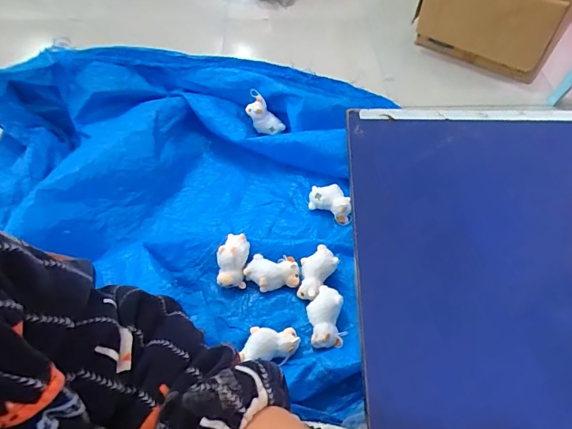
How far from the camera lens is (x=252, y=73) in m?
1.18

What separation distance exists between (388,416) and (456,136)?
0.32 meters

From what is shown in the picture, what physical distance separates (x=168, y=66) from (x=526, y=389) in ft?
3.65

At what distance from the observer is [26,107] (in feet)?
3.74

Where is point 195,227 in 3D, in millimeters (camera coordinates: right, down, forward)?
(-226, 34, 1030)

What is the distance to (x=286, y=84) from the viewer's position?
3.875 feet

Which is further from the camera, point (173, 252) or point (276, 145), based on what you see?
point (276, 145)

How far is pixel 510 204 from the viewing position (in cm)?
39.7

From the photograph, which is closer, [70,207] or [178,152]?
[70,207]

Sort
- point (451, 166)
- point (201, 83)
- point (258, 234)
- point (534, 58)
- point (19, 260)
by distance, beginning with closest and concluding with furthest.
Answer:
point (19, 260)
point (451, 166)
point (258, 234)
point (201, 83)
point (534, 58)

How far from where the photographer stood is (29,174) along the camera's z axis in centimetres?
97.8

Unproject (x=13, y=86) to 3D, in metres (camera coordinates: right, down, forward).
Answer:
(-0.705, -0.333, 1.098)

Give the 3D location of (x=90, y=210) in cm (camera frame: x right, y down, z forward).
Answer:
(-43.8, -0.8, 94.2)

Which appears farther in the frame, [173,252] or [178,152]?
[178,152]

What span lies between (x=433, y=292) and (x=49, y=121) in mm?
1127

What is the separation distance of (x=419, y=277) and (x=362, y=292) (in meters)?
0.06

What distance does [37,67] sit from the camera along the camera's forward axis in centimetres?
105.3

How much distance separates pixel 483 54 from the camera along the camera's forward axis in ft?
4.80

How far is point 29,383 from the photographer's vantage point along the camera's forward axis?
0.20 m

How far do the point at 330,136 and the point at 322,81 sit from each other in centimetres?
25.7

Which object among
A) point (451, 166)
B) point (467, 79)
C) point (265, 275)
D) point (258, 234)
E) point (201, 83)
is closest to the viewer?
point (451, 166)

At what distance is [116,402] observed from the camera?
0.27 metres

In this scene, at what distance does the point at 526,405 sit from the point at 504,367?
1.18 inches
